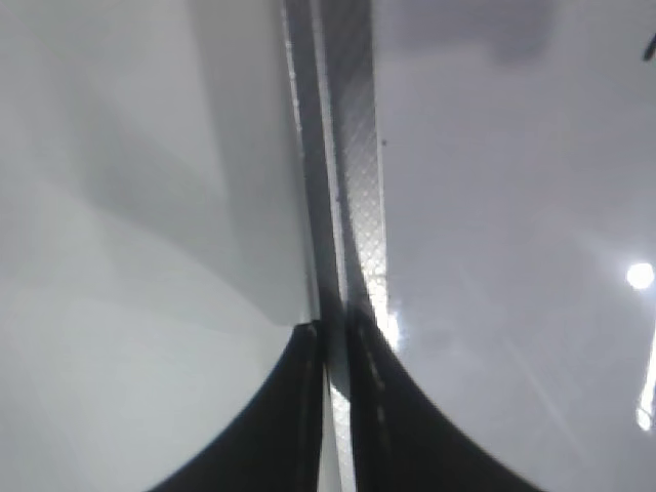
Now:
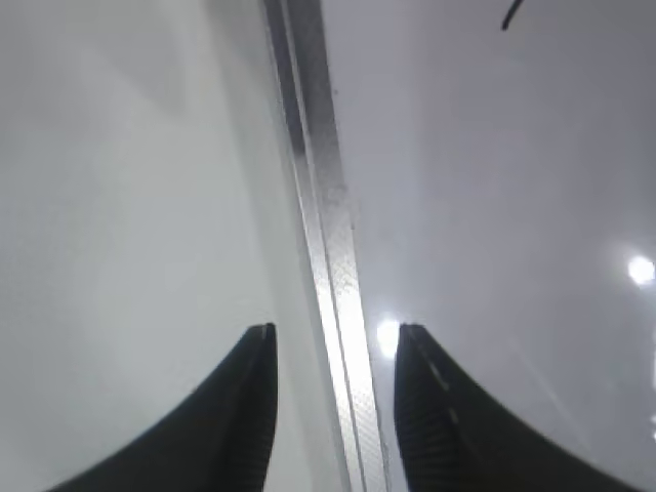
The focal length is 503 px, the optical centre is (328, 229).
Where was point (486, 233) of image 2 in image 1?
[564, 304]
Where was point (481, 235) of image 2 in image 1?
[557, 306]
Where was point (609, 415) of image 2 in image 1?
out of view
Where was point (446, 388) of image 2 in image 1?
on the gripper
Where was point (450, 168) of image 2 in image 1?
[529, 226]
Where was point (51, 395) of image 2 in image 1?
out of view
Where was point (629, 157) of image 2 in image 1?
out of view
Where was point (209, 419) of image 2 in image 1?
on the gripper
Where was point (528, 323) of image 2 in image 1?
[599, 406]
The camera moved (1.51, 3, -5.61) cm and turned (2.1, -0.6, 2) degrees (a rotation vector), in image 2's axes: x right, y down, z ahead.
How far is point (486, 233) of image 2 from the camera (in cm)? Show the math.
In image 1: (564, 304)
Lens distortion: small
With the camera's turn undone = (564, 304) rotated by (-2.1, 0.6, -2) degrees = (575, 315)
Parallax in x = 575 − 486 = 89 px
Pixels from centre = 575 − 328 = 247 px
Depth = (focal length × move right − pixels from centre × move ahead) ÷ parallax = (503 × 1.51 − 247 × (-5.61)) ÷ 89 = (759.53 − (-1385.67)) ÷ 89 = 2145.2 ÷ 89 = 24.1 cm
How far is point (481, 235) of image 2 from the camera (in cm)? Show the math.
In image 1: (557, 306)
Lens distortion: small
With the camera's turn undone = (557, 306) rotated by (-2.1, 0.6, -2) degrees = (568, 317)
Parallax in x = 568 − 481 = 87 px
Pixels from centre = 568 − 328 = 240 px
Depth = (focal length × move right − pixels from centre × move ahead) ÷ parallax = (503 × 1.51 − 240 × (-5.61)) ÷ 87 = (759.53 − (-1346.4)) ÷ 87 = 2105.93 ÷ 87 = 24.2 cm
